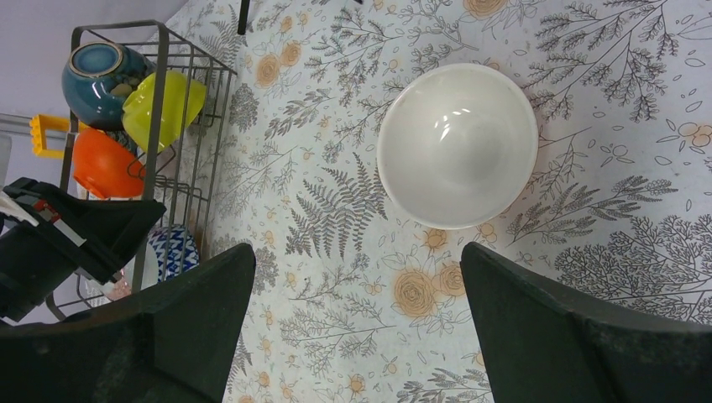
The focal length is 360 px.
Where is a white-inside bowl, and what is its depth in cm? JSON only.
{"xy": [458, 136], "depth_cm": 30.2}
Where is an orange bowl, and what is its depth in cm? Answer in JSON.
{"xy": [105, 170], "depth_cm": 47.1}
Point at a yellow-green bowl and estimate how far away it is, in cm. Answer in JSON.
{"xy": [139, 101], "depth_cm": 42.5}
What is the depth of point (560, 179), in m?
0.267
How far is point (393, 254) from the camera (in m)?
0.344
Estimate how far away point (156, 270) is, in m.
0.472
